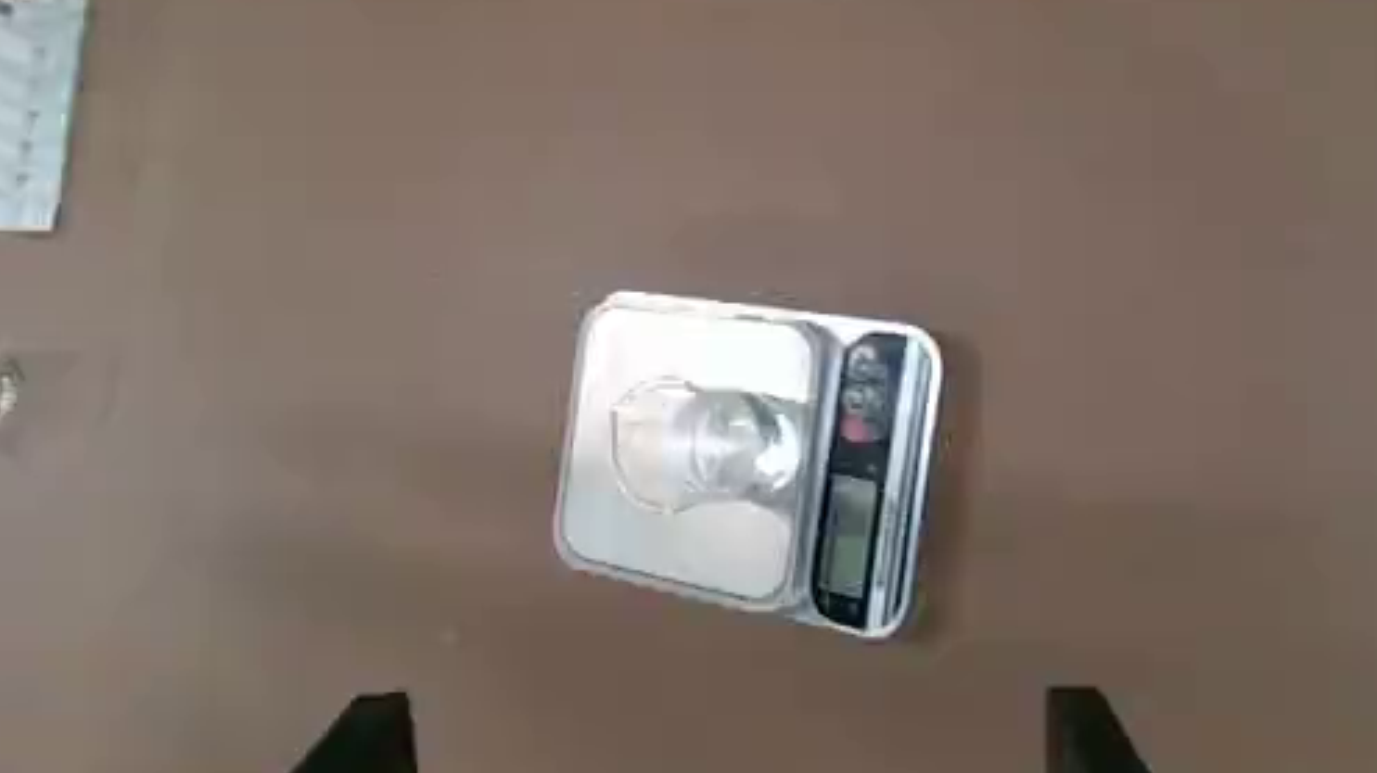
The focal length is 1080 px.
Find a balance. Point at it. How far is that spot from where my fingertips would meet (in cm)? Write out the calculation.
Where the fingertips would meet: pixel (740, 696), depth ≈ 15.6 cm
Balance: pixel (749, 440), depth ≈ 52.1 cm
Forward = object depth - fingertip depth = 52.1 - 15.6 = 36.5 cm
Right of the fingertips ≈ -1.5 cm
Down from the fingertips ≈ 0.4 cm
Straight-line distance = √(forward² + right² + down²) = √(36.5² + (-1.5)² + 0.4²) = 36.5 cm
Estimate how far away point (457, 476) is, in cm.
66.1
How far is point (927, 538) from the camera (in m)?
0.51
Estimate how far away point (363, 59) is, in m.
0.75
